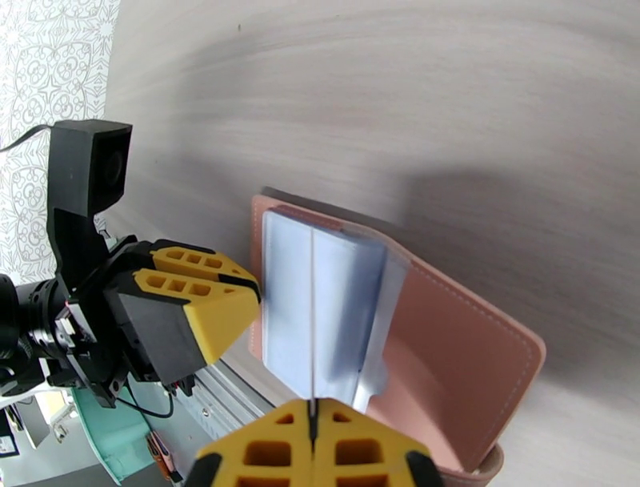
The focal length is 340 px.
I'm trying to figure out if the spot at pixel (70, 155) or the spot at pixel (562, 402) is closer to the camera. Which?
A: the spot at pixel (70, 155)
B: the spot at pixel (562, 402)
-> B
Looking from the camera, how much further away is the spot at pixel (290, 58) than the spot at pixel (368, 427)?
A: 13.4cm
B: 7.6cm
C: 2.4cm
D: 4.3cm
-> B
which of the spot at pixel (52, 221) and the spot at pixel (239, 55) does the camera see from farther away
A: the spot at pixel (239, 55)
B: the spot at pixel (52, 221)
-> A
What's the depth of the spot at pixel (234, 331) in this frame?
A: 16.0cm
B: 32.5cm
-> A
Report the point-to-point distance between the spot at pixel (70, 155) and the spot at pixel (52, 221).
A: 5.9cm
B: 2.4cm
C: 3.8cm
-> C
